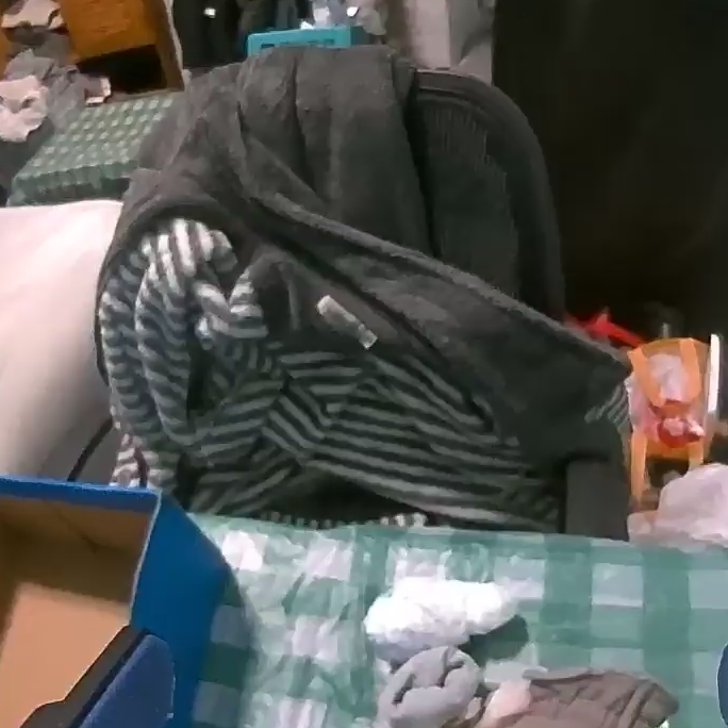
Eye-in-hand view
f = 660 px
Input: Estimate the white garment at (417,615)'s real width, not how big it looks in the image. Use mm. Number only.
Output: 43
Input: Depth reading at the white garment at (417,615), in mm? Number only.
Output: 399
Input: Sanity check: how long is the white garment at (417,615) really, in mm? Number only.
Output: 91
